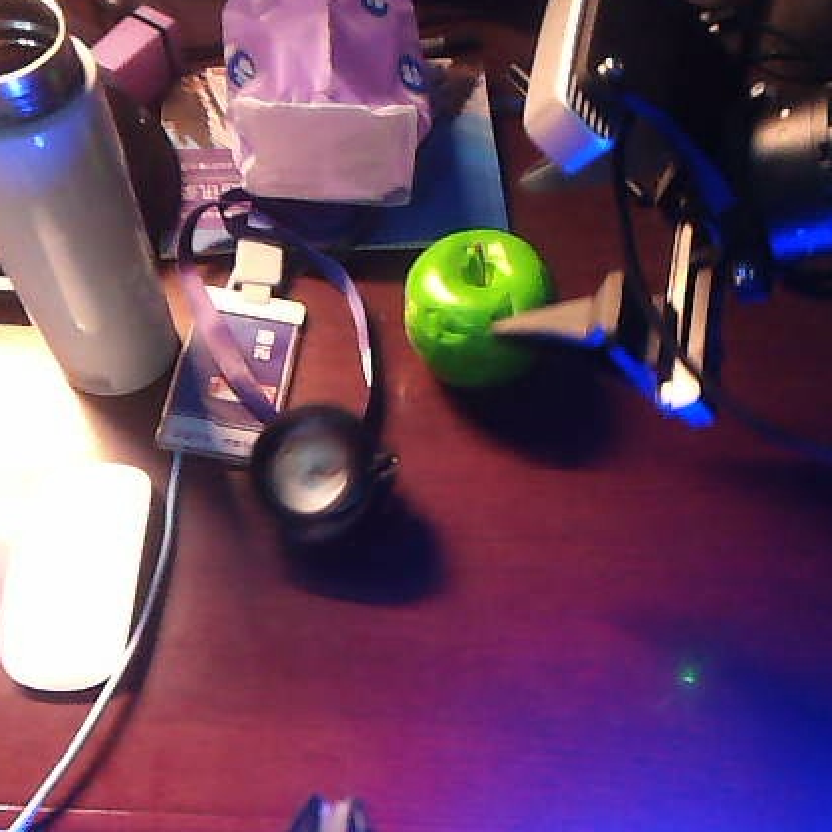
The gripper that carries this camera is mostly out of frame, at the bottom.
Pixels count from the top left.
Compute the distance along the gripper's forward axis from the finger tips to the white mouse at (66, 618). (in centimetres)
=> Measured along the approach axis, the fingertips are short of the white mouse at (66, 618) by 25.9 cm.
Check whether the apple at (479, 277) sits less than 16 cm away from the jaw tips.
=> no
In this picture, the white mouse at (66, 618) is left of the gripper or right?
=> Compared with the jaws, the white mouse at (66, 618) is off to the left.
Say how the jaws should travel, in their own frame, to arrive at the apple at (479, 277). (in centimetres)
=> The fingertips will meet the apple at (479, 277) after a gripper-frame move of 3.5 cm to the right, 6.3 cm down and 37.5 cm forward.
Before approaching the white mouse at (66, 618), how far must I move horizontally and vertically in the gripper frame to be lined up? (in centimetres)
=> To line the gripper up with the white mouse at (66, 618) in its own frame, it should move 15.5 cm to the left and 18.8 cm down.
